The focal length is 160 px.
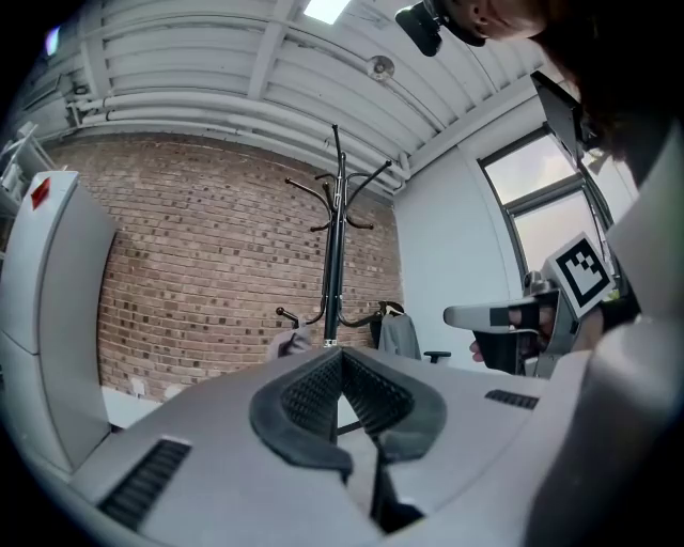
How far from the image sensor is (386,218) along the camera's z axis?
6.447ft

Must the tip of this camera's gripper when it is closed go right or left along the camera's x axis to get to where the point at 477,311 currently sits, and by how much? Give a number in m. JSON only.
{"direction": "right", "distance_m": 0.140}

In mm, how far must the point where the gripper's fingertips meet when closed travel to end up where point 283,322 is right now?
1107

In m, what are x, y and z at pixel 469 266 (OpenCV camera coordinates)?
(1.127, -0.043, 1.204)

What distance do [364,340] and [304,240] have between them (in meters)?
1.025

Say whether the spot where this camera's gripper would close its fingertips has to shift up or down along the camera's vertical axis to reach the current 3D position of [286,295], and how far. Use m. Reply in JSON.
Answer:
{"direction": "down", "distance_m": 0.123}

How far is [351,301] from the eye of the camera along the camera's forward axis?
1419 millimetres

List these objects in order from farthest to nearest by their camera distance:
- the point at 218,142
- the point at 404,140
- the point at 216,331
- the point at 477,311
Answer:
the point at 404,140
the point at 218,142
the point at 216,331
the point at 477,311

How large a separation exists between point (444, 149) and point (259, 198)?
201.0cm

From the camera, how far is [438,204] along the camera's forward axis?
5.036 ft

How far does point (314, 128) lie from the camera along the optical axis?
110.4 cm

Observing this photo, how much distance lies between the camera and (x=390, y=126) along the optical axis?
139.9cm

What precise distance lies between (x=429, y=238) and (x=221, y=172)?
2.070 metres

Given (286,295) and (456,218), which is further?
(456,218)

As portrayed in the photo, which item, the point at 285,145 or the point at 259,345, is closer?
the point at 259,345

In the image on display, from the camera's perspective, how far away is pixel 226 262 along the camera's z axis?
959mm

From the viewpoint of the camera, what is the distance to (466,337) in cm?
111.1

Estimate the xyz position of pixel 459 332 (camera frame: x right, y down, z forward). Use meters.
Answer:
(1.020, 0.536, 1.174)

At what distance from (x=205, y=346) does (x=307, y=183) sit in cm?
158.9

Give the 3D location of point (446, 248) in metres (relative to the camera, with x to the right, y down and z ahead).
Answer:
(1.028, -0.227, 1.419)

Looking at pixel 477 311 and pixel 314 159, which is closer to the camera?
pixel 477 311

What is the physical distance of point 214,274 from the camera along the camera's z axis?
90.4 centimetres

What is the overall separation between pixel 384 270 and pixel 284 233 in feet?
3.568

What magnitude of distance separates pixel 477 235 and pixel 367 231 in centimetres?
108.5

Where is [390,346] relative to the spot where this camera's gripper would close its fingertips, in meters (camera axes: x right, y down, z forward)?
(0.364, 0.522, 1.025)

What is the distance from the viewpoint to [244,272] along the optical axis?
1013 mm

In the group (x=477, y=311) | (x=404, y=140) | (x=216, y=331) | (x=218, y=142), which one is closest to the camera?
(x=477, y=311)
